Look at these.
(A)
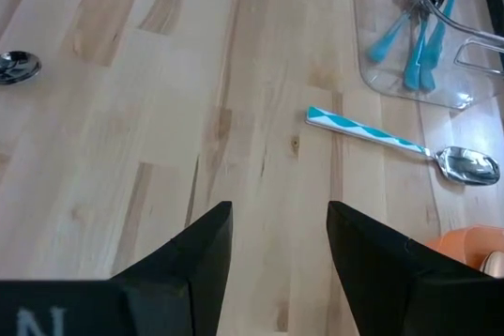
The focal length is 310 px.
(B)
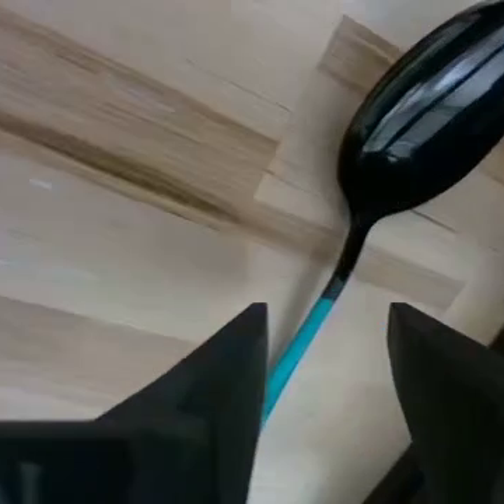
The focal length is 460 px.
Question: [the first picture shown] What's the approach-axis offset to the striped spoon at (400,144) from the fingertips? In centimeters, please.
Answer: Estimated 18.7 cm.

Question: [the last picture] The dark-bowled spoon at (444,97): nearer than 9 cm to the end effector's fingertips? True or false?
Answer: true

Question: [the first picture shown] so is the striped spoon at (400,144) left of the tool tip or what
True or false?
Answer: false

